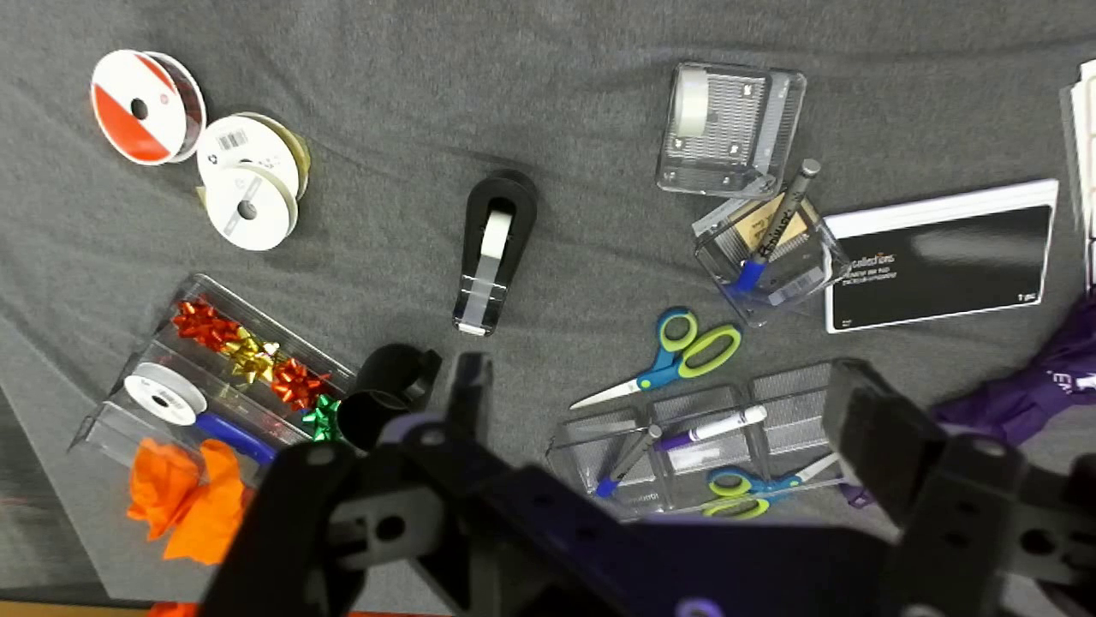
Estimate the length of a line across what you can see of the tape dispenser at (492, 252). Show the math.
Actual size ≈ 5.5 cm
Edge pixels: (463, 249), (520, 256)
Size in the image = √((520 - 463)² + (256 - 249)²) = 57 px
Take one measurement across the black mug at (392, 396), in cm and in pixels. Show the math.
Actual size ≈ 6.9 cm
Edge pixels: (357, 376), (415, 410)
Size in the image = √((415 - 357)² + (410 - 376)²) = 67 px
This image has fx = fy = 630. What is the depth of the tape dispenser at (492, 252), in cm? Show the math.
Depth = focal length · actual size / size in the image = 630 · 5.5 / 57 = 60.8 cm
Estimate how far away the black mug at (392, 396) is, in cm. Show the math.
Depth = focal length · actual size / size in the image = 630 · 6.9 / 67 = 64.9 cm
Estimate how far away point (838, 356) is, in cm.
67.1
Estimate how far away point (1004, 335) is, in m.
0.64
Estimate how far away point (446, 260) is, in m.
0.66
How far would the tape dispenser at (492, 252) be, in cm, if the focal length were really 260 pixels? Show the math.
Depth = focal length · actual size / size in the image = 260 · 5.5 / 57 = 25.1 cm
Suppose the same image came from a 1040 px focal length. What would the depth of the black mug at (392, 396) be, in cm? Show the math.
Depth = focal length · actual size / size in the image = 1040 · 6.9 / 67 = 107.1 cm
